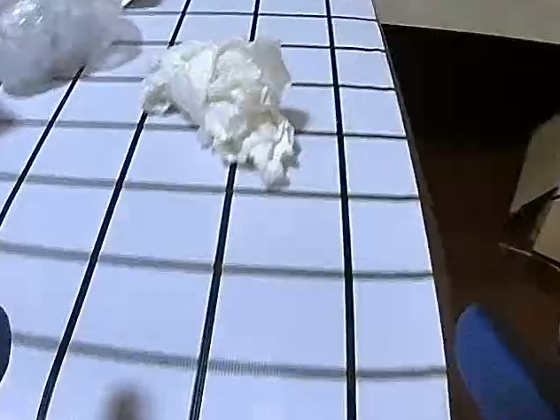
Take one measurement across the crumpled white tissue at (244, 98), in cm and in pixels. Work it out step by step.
Actual span ≈ 6.7 cm
Endpoints: (167, 50), (296, 131)
Span in pixels = sqrt((296 - 167)^2 + (131 - 50)^2) = 152 px
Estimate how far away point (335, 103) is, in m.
0.261
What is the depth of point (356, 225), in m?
0.201
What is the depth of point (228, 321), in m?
0.172
